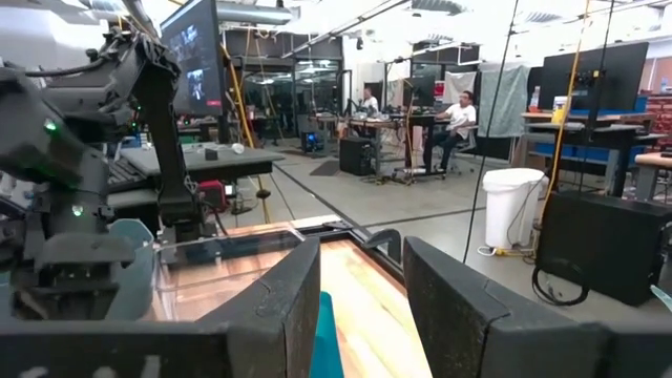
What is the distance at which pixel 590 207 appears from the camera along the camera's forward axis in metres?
1.85

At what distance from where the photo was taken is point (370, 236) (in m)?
0.78

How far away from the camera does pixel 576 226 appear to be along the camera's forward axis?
190.4 cm

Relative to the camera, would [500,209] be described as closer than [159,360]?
No

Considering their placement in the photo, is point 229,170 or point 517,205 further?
point 517,205

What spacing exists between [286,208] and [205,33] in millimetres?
2482

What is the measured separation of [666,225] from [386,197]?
2.41 m

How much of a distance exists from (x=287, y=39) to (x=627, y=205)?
201.90 inches

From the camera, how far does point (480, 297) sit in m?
0.07

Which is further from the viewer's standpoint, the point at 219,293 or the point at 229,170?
the point at 229,170

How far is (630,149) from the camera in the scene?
2.34 meters

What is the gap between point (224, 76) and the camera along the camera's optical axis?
3.407 feet

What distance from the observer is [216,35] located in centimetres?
100.2

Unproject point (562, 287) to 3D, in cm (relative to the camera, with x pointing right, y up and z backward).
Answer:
(134.3, -56.5, -196.3)

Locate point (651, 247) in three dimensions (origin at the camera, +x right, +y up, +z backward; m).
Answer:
(1.589, -0.282, -1.672)

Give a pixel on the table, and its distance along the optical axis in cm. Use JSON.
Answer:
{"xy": [362, 264], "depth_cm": 70.1}

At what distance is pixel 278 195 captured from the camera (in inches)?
150.13

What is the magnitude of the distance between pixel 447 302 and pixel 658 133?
3.30m
